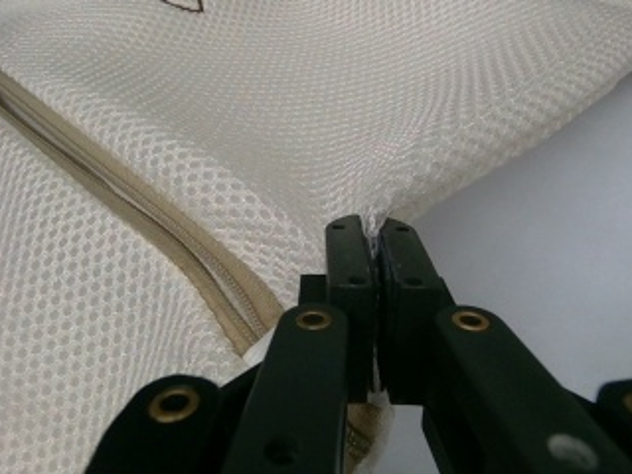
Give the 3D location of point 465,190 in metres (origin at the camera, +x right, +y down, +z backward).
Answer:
(0.061, -0.019, -0.173)

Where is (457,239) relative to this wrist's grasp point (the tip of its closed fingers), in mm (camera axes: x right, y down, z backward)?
(42, -5, -51)

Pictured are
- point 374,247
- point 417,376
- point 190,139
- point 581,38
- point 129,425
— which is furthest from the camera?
point 581,38

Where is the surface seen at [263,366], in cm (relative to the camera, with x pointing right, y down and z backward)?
(-0.7, 1.8, -6.0)

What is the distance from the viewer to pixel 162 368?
10.3cm

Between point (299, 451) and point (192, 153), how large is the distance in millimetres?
95

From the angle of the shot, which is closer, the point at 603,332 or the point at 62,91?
the point at 603,332

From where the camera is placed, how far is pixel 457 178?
4.86 inches

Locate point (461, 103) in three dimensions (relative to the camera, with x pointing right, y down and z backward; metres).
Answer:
(0.050, -0.046, -0.147)

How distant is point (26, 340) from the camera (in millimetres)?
123

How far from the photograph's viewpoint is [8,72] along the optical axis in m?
0.179

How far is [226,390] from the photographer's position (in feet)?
0.207

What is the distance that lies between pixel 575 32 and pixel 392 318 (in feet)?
0.513

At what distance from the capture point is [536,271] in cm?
15.2

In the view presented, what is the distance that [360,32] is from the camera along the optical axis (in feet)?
0.688

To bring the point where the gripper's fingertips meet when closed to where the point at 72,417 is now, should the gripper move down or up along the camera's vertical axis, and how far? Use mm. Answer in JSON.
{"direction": "down", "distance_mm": 37}

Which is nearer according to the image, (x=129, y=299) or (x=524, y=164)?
(x=129, y=299)

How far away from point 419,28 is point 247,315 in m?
0.170

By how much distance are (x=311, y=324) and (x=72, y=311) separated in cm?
8.4

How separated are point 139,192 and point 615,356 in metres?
0.157

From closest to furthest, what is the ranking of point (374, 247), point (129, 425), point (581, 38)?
point (129, 425) < point (374, 247) < point (581, 38)

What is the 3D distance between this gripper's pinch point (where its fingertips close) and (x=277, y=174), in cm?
5.2

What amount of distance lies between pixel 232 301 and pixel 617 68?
165 mm

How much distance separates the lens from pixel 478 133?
0.123 meters

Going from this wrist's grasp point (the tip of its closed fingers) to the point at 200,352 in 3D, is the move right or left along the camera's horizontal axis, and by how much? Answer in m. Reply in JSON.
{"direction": "left", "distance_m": 0.039}

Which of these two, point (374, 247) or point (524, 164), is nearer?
point (374, 247)

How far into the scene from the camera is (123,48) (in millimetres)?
198
